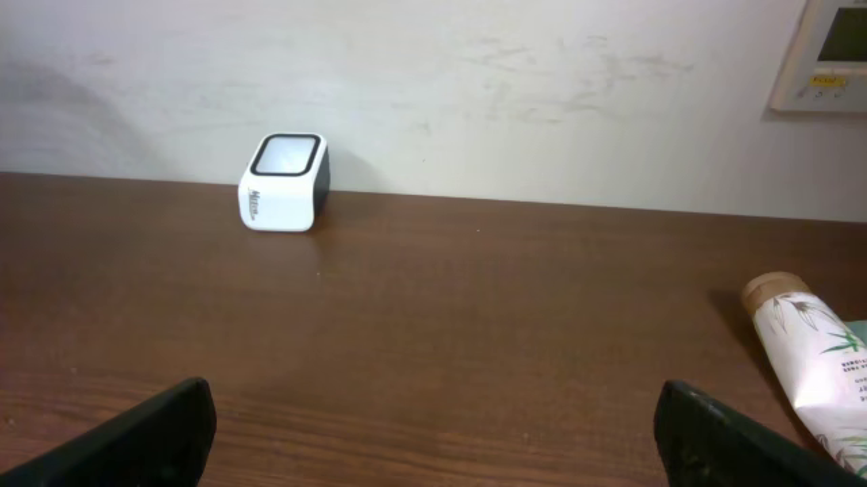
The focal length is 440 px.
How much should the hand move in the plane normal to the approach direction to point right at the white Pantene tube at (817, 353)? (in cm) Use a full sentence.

The sideways and vertical offset from the gripper's axis to the white Pantene tube at (817, 353) is 27.3 centimetres right and 12.9 centimetres down.

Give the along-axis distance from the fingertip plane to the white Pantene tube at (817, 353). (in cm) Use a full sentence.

Only counting the approach direction, the white Pantene tube at (817, 353) is forward of the fingertip plane by 17.8 centimetres.

